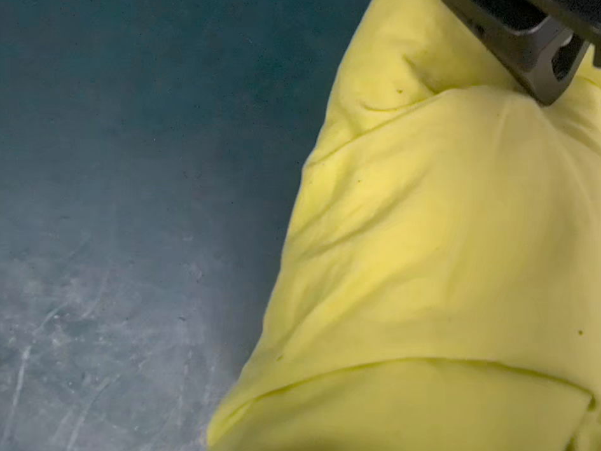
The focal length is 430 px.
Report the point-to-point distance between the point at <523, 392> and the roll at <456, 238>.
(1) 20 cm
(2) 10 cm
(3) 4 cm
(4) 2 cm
3
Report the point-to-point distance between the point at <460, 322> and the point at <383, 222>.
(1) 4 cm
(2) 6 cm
1
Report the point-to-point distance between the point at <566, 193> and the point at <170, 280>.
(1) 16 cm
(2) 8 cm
1
